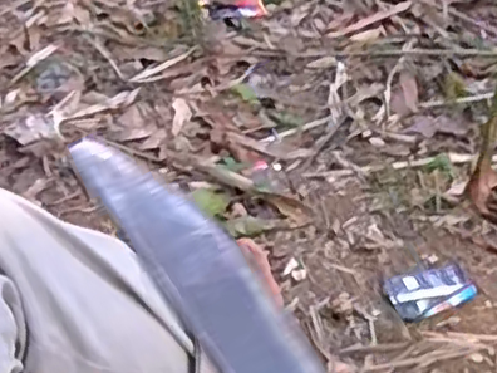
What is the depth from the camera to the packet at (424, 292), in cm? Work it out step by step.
Opposite edges: (390, 303), (467, 275)
Actual span across the view ≈ 9.0 cm
Apparent span = √((467 - 390)² + (303 - 275)²) = 82 px
Focal length ≈ 740 px
Distance = focal length × actual span / apparent span = 740 × 9.0 / 82 = 81.2 cm
